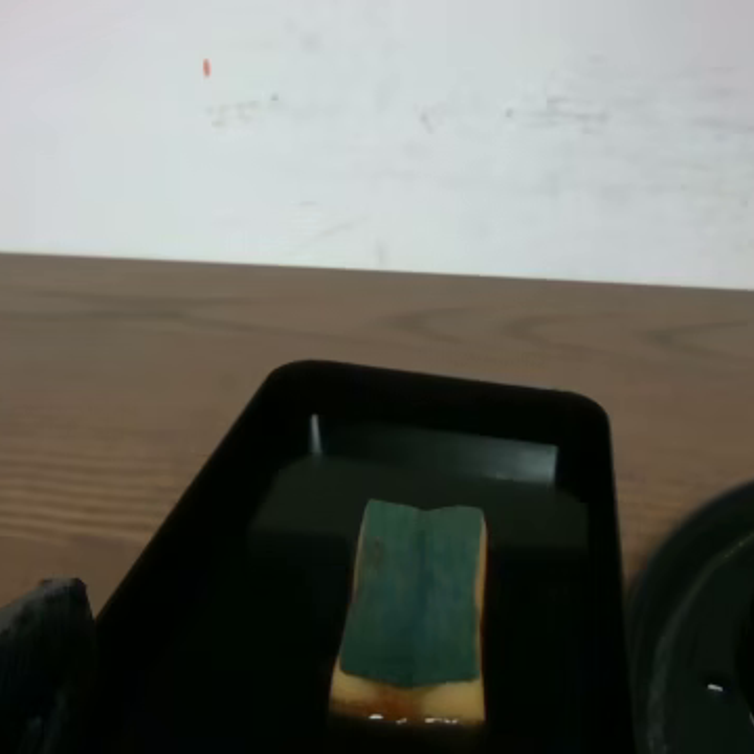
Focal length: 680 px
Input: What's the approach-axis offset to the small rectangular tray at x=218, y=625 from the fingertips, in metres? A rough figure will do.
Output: 0.14
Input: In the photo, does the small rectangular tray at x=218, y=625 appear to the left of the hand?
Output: yes
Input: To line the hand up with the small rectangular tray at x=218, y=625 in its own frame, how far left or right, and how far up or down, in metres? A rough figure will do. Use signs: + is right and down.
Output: (-0.08, 0.15)
